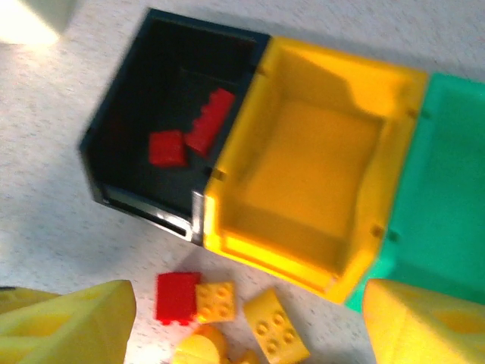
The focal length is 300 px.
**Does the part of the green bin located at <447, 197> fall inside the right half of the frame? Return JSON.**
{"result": "yes"}

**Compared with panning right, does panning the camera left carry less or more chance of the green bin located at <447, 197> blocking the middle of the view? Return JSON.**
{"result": "less"}

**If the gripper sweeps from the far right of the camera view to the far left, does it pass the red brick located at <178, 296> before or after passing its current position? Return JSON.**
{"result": "after"}

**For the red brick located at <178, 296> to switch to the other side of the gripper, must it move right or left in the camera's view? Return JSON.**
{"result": "right"}

